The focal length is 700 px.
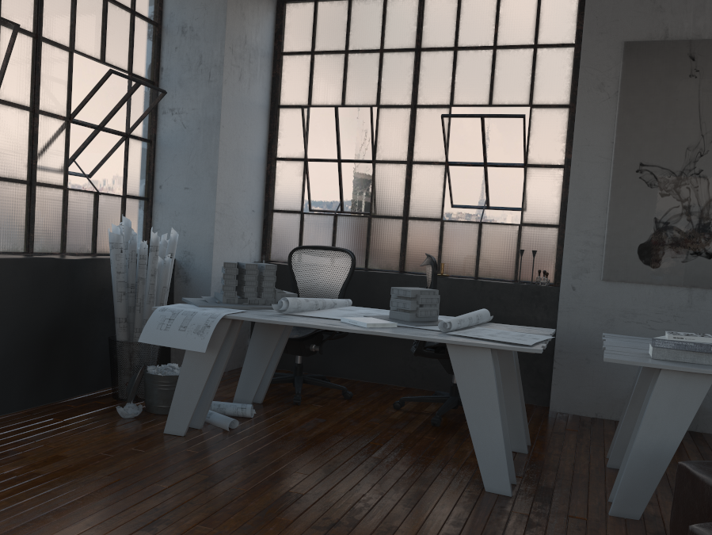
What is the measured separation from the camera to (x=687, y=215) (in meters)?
4.78

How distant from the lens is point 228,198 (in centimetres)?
554

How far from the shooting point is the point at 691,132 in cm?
477

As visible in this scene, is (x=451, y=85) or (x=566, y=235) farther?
(x=451, y=85)

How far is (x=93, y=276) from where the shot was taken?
459cm

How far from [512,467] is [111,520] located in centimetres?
185

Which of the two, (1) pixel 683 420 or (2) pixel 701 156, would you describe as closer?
(1) pixel 683 420

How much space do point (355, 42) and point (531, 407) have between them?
10.7ft

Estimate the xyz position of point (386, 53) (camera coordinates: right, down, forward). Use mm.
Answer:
(251, -1747, 5804)

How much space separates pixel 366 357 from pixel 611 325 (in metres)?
1.90

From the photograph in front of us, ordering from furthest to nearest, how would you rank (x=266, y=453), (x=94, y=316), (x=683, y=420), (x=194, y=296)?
(x=194, y=296)
(x=94, y=316)
(x=266, y=453)
(x=683, y=420)

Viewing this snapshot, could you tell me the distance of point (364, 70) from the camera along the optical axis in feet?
19.2

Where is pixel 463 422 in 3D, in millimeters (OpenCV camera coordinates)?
(705, 1011, 4579)

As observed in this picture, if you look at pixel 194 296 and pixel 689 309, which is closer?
pixel 689 309

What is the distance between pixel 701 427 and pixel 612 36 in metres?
2.74

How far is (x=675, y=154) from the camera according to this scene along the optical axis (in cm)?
481

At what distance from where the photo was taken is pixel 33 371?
13.6 ft

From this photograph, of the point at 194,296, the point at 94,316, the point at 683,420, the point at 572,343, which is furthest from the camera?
the point at 194,296

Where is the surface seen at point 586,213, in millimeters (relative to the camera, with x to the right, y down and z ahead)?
(1628, -379, 5005)

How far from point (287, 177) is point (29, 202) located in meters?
2.29

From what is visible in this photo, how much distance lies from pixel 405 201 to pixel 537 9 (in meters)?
1.75

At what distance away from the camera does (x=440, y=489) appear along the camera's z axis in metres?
3.24

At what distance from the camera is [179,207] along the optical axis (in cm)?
547
